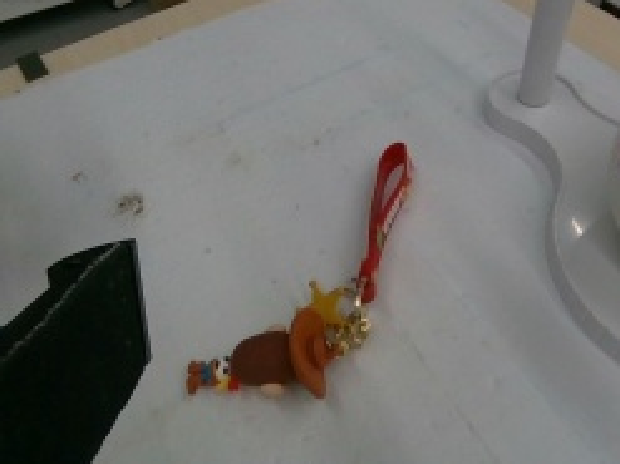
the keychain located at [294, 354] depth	23.4 centimetres
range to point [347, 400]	25.2 centimetres
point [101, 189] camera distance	36.6 centimetres
